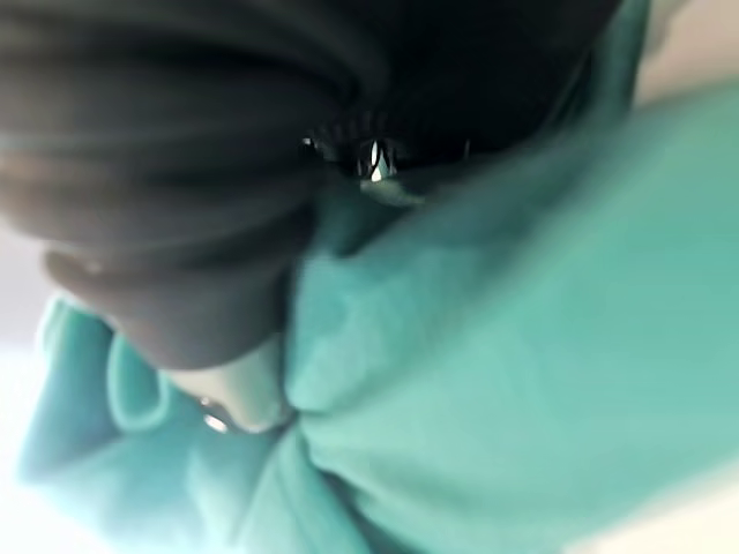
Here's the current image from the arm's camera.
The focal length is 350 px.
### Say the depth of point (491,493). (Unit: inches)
3.7 in.

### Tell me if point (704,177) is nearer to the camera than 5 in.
Yes.

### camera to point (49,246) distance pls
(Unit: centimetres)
8.6 cm.

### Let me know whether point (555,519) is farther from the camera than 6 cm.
Yes.

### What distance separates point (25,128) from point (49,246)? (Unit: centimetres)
3.2 cm.

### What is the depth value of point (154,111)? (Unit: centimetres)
6.7 cm.

